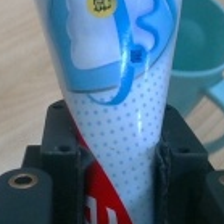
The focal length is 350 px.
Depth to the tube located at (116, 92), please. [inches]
3.2 inches.
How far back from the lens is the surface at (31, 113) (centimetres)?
26.9 centimetres.
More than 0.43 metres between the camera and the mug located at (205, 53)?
No.
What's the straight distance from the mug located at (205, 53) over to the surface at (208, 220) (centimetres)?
17.9 centimetres.
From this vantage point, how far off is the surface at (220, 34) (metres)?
0.224 metres.
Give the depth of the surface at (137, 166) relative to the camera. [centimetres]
8.5 centimetres.
